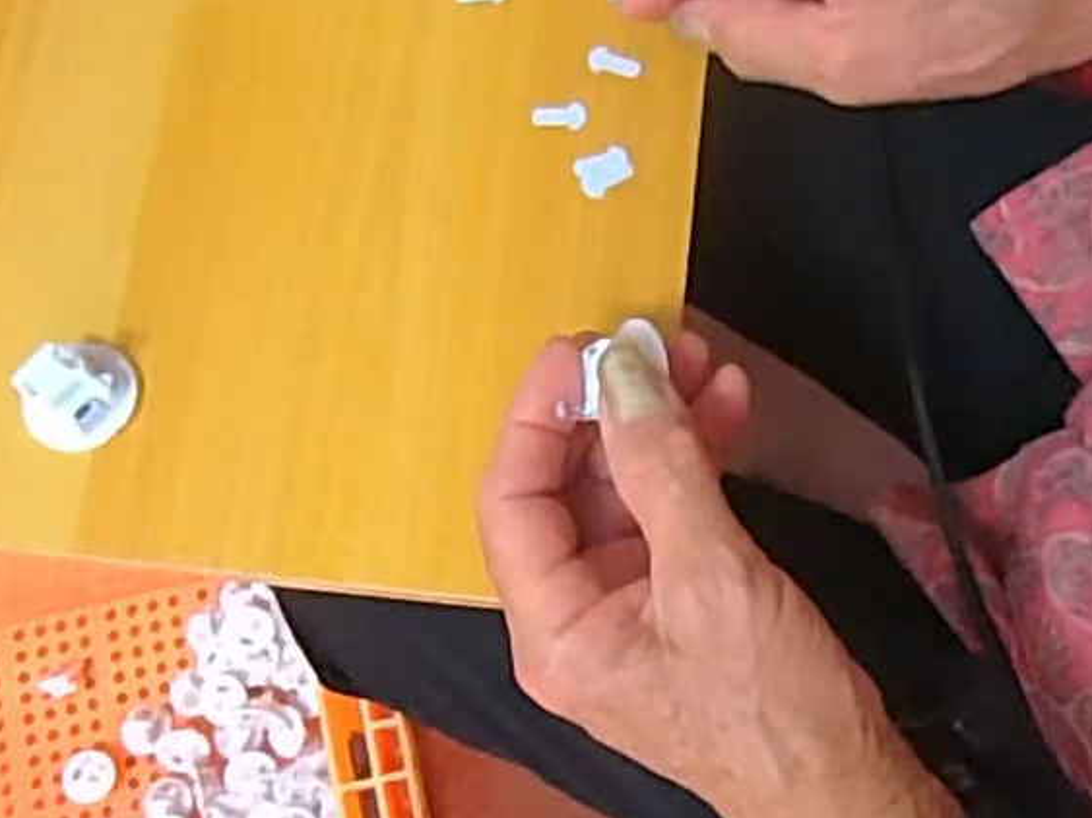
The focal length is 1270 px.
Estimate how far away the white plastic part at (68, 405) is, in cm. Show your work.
Endpoints: (12, 391), (141, 391)
True size ≈ 3.7 cm
Apparent size = 141 − 12 = 129 px
Depth = focal length × true size ÷ apparent size = 1270 × 3.7 ÷ 129 = 36.4 cm
